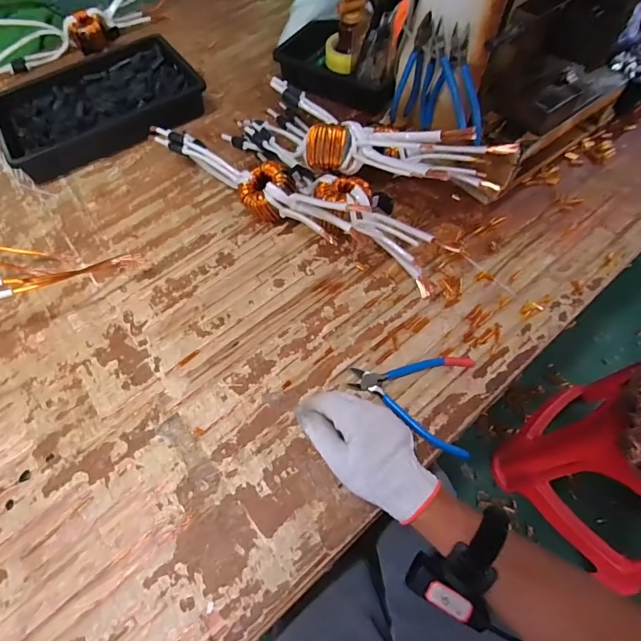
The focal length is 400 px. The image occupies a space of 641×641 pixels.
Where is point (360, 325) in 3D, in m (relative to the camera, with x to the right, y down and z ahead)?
(0.051, 0.004, 0.543)

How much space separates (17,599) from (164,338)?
308 mm

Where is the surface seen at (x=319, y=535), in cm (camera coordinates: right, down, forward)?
(-0.3, 21.8, 42.5)

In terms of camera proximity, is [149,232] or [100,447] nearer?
[100,447]

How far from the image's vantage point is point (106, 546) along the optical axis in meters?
0.42

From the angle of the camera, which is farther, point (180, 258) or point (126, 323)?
point (180, 258)

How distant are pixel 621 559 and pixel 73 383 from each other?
3.790 feet

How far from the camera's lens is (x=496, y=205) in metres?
0.65

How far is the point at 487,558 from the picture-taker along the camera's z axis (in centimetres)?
36.8

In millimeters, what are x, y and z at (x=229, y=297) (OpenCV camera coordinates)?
(-132, -35, 565)

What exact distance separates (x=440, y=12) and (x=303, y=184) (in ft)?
0.94

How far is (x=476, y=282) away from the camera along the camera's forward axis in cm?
58.5

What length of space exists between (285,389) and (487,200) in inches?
17.14

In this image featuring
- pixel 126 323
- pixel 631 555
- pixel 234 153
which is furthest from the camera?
pixel 631 555

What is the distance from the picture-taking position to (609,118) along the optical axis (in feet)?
2.38

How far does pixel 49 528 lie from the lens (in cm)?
42.7

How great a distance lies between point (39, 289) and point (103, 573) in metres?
0.40

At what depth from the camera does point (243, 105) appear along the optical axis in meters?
0.78

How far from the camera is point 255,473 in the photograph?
452 millimetres

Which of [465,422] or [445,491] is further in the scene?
[465,422]

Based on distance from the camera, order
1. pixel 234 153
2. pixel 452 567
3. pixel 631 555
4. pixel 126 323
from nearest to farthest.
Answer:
pixel 452 567, pixel 126 323, pixel 234 153, pixel 631 555

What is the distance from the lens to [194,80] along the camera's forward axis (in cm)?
73.5

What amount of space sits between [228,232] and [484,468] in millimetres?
1007
